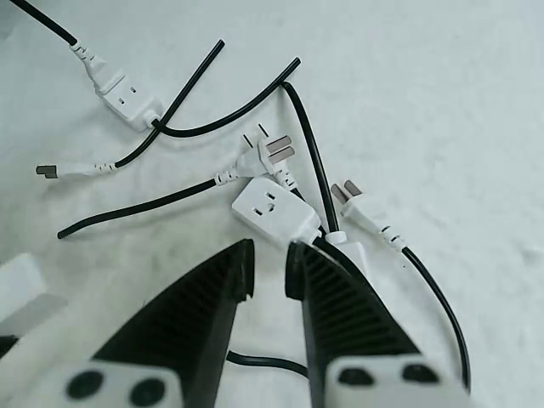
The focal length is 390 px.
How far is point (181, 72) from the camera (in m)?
0.313
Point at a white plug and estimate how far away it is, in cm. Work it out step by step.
Location: (265, 206)
Opposite edges: (265, 235), (293, 193)
Span in pixels = √((293 - 265)² + (235 - 193)²) = 50 px
True span ≈ 2.9 cm
Distance = focal length · true span / span in pixels = 390 · 2.9 / 50 = 22.6 cm
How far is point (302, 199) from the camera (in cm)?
24.1
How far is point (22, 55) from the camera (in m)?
0.379
